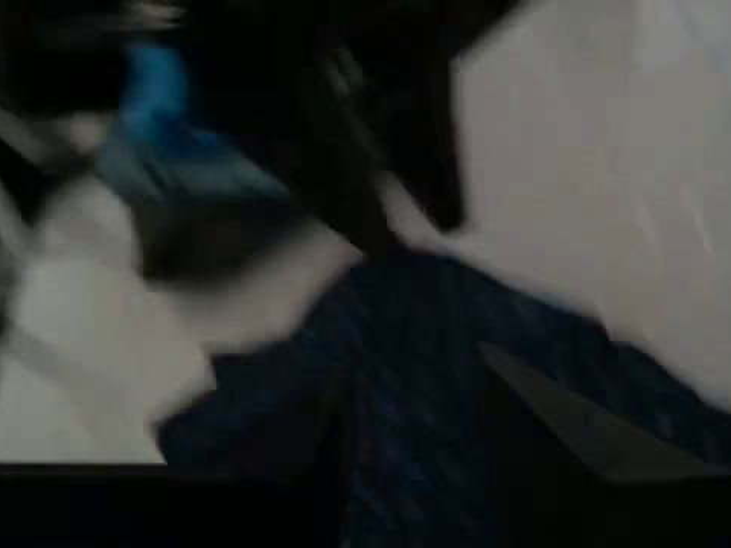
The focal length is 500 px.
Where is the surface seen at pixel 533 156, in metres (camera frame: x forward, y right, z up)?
(0.332, 0.112, 0.079)

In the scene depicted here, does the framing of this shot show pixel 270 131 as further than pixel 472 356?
No

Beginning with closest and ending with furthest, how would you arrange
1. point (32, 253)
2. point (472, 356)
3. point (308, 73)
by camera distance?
point (308, 73), point (472, 356), point (32, 253)

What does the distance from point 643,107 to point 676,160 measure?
0.172ft

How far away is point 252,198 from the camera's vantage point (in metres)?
0.379

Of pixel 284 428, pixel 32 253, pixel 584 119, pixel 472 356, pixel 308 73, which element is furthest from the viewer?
pixel 32 253

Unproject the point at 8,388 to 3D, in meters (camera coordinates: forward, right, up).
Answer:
(0.429, -0.313, -0.101)

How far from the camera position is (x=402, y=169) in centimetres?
17.6

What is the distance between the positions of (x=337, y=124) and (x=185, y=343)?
0.282m

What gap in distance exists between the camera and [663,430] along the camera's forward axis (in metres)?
0.196

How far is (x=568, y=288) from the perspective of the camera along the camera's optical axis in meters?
0.269

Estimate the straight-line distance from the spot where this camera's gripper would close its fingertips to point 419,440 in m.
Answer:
0.127

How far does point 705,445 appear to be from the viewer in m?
0.189

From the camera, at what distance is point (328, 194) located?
0.144 metres

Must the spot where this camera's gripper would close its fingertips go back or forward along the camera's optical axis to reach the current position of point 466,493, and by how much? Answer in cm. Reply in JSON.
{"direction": "forward", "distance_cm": 9.5}

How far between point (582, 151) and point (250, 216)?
24.0 cm

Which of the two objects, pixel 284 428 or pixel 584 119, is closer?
pixel 284 428

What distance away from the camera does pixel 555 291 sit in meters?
0.271

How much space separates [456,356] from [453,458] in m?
0.048

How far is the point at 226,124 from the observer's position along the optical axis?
149 millimetres

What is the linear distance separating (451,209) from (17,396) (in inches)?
16.87

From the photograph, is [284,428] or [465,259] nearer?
[284,428]

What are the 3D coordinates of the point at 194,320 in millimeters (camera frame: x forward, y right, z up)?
(380, -131, -36)

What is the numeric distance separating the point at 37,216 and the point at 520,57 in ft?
1.843

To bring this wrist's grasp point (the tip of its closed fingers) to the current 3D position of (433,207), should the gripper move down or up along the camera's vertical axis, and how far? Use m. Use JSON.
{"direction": "up", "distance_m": 0.042}

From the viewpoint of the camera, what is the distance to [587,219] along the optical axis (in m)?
0.288

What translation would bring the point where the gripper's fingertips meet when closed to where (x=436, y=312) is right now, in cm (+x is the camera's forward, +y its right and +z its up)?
(14.8, 2.6, -0.1)
